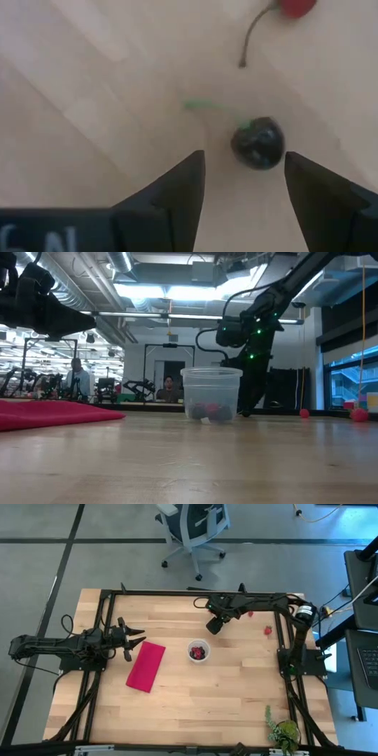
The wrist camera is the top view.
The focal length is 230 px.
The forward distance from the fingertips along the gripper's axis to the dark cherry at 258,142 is 1 cm.
